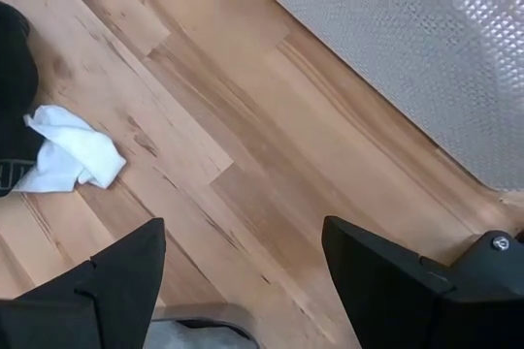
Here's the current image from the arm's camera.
Operator: What advance is still needed to bring the fingertips level with the small white cloth @ <73, 149> in cm? Round it.
Robot: 18 cm.
Operator: Would lining up on the small white cloth @ <73, 149> mean heading right? True or false?
Robot: False.
